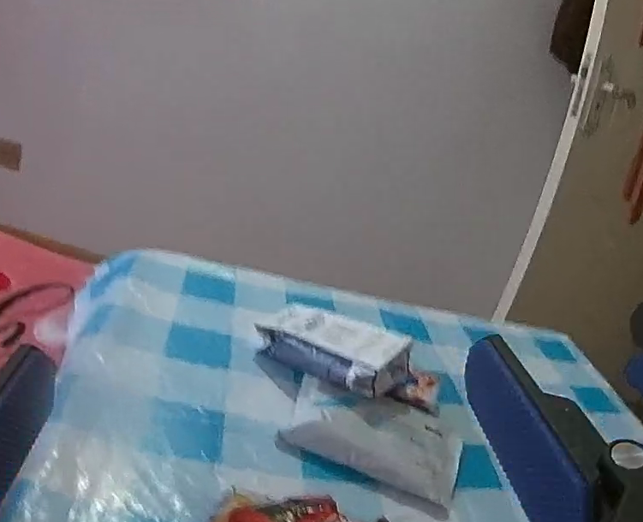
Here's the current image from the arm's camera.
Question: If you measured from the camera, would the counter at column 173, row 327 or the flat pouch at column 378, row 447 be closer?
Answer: the flat pouch

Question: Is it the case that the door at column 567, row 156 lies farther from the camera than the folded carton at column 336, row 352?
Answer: yes

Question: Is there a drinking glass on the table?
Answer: No, there is no drinking glass on the table.

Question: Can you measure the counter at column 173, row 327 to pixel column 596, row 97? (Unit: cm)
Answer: 115.5 cm

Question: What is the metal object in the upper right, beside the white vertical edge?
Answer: A door handle

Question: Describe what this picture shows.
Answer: Several packets lie on a table with a blue and white checked cover, in front of a plain grey wall with a door to the right, and gripper jaws reach in from both sides.

